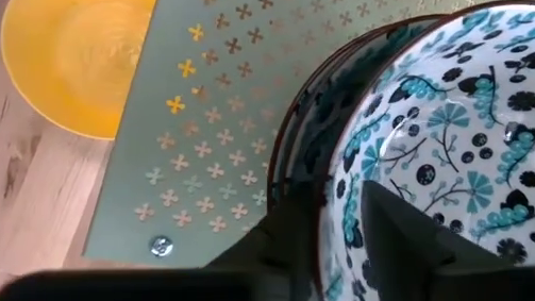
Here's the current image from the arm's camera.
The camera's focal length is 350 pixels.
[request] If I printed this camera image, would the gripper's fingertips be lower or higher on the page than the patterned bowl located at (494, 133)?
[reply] Lower
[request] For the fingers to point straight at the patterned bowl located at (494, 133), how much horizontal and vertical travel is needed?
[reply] 6.6cm to the right, 0.7cm up
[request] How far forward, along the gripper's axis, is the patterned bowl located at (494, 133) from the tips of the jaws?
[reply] 3.9cm
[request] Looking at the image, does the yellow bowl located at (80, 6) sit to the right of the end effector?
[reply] Nope
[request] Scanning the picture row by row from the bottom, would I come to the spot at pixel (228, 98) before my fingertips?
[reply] Nope
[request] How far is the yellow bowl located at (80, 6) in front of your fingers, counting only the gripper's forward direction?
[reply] 16.2cm
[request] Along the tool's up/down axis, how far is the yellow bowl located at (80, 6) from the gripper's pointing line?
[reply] 5.6cm up
